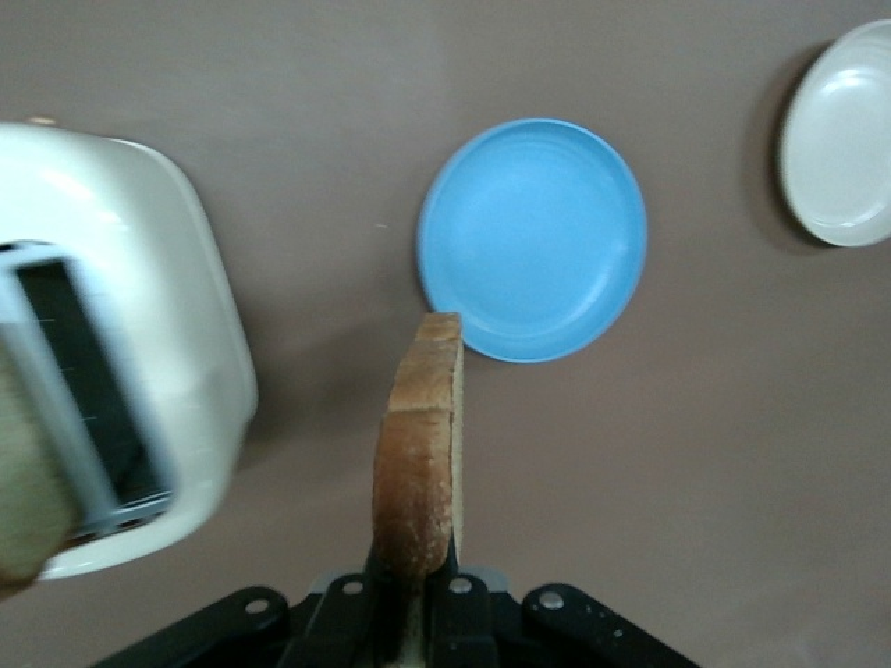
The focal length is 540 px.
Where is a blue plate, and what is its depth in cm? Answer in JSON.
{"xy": [533, 228], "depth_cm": 46.1}
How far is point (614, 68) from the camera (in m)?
0.45
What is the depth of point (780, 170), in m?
0.51
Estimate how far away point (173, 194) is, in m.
0.34
